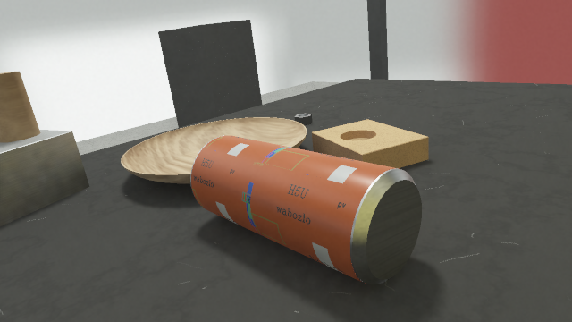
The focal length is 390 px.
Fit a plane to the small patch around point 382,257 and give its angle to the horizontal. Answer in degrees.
90
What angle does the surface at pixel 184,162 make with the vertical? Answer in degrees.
90
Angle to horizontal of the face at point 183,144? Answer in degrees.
27
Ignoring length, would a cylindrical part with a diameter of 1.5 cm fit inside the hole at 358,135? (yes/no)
yes
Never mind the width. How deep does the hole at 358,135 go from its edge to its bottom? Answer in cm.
0.7
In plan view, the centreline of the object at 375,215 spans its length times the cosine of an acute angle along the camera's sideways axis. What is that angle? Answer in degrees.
46
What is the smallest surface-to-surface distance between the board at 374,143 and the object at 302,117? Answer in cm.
9.5
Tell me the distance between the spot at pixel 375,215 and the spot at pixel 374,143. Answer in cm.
16.1
